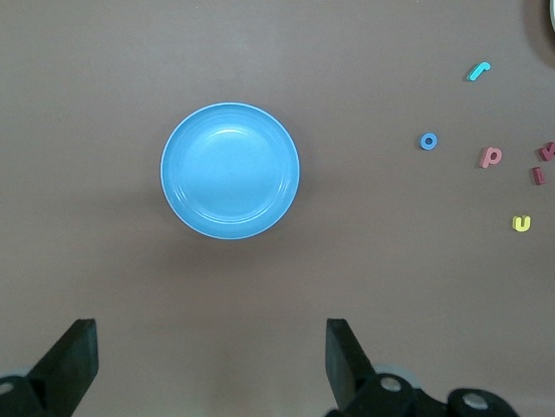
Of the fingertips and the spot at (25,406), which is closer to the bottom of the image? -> The spot at (25,406)
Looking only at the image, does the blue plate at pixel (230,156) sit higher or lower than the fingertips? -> Higher
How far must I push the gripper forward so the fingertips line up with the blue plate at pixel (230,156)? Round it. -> Approximately 41 centimeters
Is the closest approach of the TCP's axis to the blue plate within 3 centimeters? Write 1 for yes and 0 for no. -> 0
